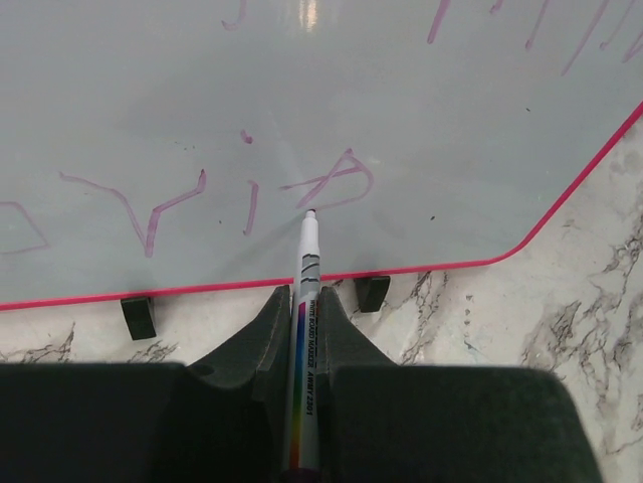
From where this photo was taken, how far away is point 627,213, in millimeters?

About 355 millimeters.

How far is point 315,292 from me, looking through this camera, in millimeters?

About 141 millimeters.

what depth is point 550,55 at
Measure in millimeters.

About 152 millimeters.

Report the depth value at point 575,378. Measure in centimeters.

About 29.7 centimeters.

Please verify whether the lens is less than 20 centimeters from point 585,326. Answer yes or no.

No.

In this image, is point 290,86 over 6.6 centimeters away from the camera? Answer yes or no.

Yes.

